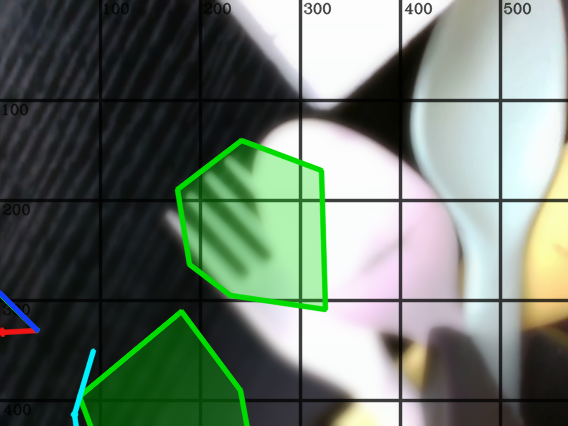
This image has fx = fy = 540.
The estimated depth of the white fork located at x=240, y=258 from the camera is 129 mm.
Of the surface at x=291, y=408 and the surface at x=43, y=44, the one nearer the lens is the surface at x=43, y=44.
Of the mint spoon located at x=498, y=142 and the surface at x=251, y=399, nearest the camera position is the mint spoon located at x=498, y=142.
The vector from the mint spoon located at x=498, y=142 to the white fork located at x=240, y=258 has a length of 64 mm.
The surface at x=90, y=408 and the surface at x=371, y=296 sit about 79 mm from each other.
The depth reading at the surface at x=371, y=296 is 114 mm.
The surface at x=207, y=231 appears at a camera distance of 128 mm.
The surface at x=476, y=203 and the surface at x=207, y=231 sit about 61 mm from each other.
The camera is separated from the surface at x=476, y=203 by 118 mm.
